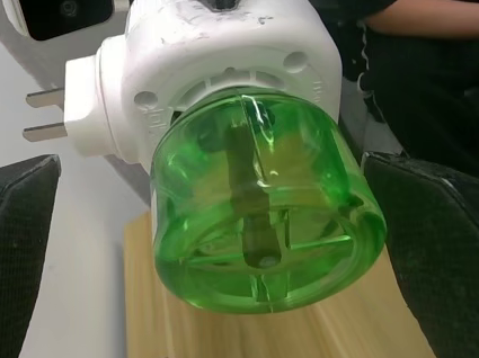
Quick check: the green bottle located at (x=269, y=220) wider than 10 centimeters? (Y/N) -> N.
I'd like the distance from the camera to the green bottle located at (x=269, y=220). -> ~78 millimeters.
